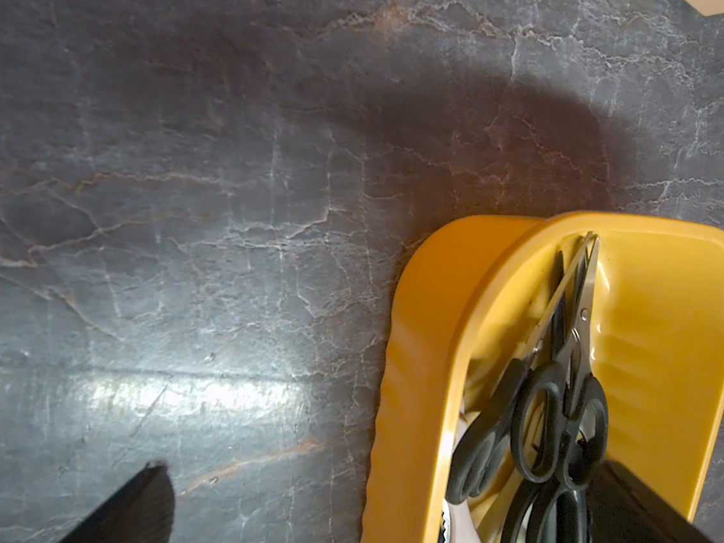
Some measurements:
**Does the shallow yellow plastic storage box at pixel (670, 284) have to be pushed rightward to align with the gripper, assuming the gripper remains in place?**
no

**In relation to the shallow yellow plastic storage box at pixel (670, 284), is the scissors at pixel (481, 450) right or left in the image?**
left

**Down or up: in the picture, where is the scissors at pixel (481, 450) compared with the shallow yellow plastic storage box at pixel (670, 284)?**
down

